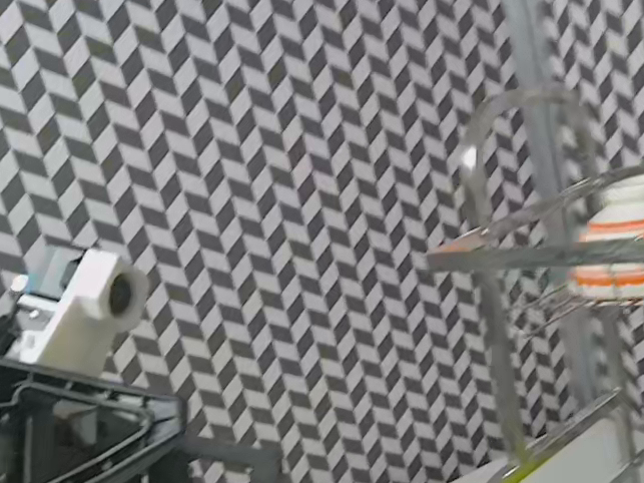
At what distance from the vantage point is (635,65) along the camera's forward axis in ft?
2.406

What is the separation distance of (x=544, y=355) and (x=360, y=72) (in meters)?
0.423

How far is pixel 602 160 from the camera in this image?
0.794 metres

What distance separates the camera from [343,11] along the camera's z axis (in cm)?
77.8

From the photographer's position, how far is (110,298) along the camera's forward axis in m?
0.351

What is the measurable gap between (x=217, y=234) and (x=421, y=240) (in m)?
0.257

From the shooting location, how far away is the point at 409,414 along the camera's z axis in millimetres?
849

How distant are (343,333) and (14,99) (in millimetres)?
425

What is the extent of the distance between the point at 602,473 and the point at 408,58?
0.491m

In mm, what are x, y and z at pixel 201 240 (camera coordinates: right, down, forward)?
(-130, 4, 730)

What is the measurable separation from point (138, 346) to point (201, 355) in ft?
0.233

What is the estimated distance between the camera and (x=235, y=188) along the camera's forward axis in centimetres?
74.4

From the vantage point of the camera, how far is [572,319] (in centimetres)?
88.8

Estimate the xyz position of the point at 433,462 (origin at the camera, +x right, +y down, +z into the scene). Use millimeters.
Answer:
(146, 274, 868)

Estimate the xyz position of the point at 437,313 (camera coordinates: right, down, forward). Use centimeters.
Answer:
(14.5, 9.0, 86.0)

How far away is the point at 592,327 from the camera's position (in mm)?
864

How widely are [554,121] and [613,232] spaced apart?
42.8cm

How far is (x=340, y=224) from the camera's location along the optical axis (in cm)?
79.7
